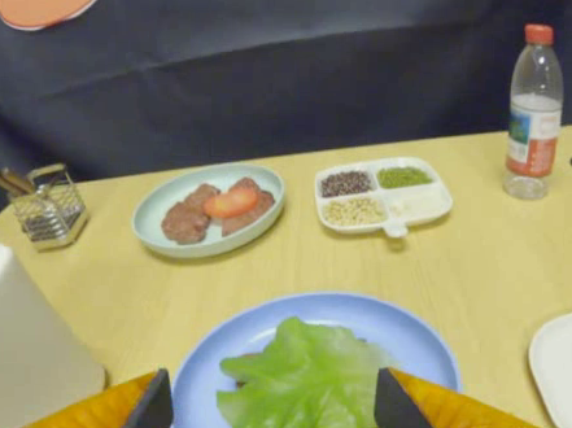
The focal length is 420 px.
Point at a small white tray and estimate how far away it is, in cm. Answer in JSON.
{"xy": [414, 204], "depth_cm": 48.3}
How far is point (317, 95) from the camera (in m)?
0.766
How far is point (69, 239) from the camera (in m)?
0.538
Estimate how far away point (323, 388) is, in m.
0.242
